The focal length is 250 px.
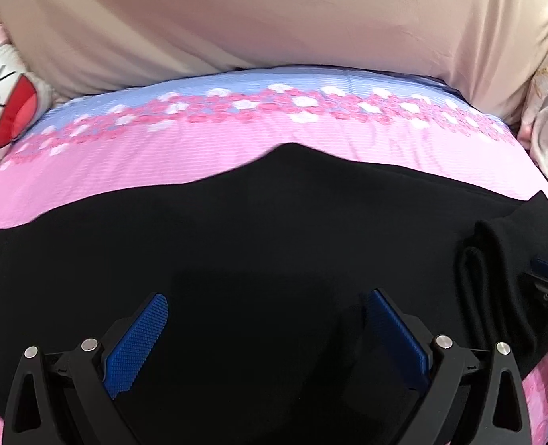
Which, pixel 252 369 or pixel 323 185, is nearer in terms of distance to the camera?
pixel 252 369

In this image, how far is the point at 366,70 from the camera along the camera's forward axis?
434mm

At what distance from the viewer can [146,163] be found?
233mm

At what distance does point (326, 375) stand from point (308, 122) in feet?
0.92

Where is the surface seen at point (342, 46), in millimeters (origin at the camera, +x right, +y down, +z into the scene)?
(127, -315, 346)

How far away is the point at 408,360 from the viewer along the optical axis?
0.225 ft

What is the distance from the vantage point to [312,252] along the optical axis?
0.16 metres

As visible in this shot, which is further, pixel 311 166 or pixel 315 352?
pixel 311 166

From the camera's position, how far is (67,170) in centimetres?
23.0

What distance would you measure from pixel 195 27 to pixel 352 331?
0.46m

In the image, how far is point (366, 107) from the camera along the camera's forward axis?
344 millimetres

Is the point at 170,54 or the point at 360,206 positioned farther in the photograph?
the point at 170,54

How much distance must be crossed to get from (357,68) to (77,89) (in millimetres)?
644

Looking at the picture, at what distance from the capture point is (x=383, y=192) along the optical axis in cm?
18.5

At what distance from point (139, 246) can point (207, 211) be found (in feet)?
0.19

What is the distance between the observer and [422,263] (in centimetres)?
15.2

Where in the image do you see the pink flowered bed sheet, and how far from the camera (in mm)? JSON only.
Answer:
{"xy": [187, 152], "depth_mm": 244}

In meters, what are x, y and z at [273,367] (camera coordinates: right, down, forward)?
(0.000, 0.076, 0.113)

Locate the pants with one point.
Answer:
[486,264]
